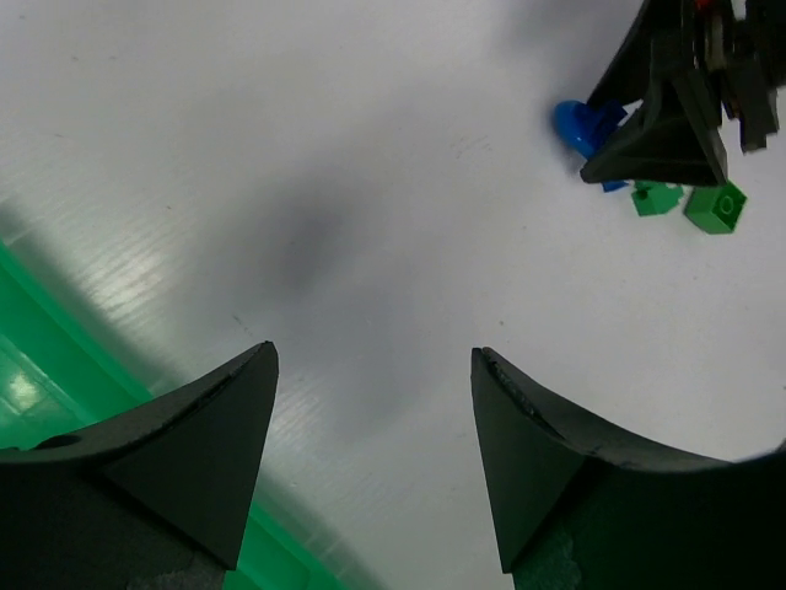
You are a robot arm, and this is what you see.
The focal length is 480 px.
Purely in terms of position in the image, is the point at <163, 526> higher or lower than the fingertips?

lower

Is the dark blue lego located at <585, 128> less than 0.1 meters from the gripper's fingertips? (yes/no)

no

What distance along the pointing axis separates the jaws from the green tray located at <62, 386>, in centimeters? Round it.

1 centimeter

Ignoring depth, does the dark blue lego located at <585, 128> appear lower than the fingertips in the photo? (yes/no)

no

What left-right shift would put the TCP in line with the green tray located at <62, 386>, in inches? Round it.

left 5 inches

